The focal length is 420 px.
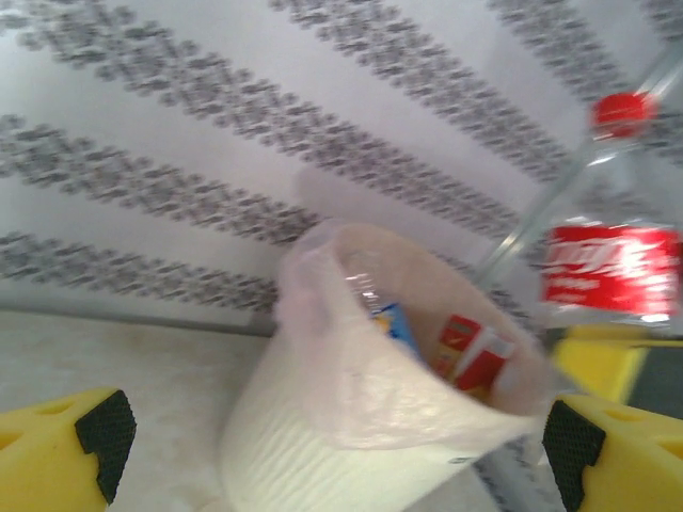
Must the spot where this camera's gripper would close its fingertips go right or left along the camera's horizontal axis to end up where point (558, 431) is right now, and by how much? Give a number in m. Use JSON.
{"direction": "right", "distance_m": 0.047}

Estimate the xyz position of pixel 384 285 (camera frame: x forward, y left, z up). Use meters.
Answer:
(0.555, -0.066, -0.034)

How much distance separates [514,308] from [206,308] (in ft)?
1.872

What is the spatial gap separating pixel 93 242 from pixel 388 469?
41.7cm

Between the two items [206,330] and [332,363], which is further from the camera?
[206,330]

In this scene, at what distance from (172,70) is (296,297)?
0.263 m

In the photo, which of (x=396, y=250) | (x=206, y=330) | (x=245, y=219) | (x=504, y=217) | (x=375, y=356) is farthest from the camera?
(x=504, y=217)

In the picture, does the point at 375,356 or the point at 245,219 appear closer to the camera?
the point at 375,356

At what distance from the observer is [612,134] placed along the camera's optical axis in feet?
0.818

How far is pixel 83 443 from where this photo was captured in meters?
0.078

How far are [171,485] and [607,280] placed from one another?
17.74 inches

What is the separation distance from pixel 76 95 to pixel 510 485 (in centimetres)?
87.5

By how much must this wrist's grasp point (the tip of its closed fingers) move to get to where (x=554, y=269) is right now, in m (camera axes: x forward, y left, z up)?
(0.152, -0.129, 0.028)

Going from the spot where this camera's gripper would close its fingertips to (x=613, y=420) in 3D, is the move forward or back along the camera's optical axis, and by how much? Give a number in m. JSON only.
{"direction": "back", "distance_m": 0.018}

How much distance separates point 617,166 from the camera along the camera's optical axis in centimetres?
71.4

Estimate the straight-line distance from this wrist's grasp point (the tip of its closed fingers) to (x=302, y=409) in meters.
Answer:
0.263

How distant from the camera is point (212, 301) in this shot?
0.639 metres

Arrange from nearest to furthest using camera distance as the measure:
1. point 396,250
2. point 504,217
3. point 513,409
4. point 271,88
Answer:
point 513,409
point 271,88
point 396,250
point 504,217

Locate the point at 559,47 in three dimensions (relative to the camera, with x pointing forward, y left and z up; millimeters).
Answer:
(590, -320, 302)

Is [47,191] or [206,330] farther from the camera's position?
[206,330]

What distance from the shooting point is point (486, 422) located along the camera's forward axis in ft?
1.041

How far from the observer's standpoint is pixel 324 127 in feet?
1.724

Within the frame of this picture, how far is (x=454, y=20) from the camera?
50.3 centimetres

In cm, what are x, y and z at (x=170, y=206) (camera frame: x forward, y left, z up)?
(51.1, 20.0, 6.5)

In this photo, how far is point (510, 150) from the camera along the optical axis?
684mm

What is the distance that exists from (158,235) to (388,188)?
1.086ft

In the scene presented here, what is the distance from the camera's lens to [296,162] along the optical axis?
54.2cm
